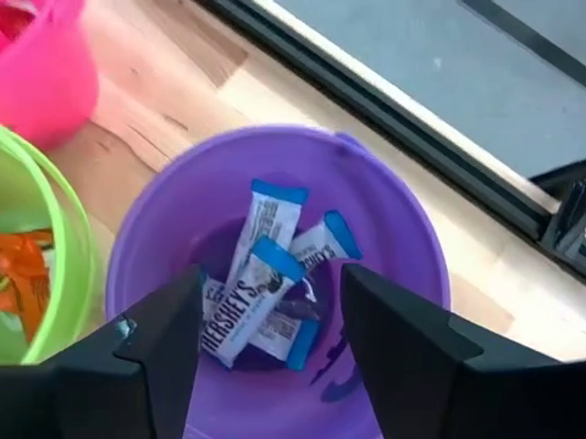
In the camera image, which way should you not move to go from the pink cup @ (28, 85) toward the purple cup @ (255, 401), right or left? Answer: left
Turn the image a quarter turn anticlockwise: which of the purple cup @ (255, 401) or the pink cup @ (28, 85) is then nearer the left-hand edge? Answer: the pink cup
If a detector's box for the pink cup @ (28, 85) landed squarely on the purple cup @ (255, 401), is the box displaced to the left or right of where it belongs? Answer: right
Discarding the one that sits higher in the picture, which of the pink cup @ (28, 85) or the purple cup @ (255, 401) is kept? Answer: the purple cup
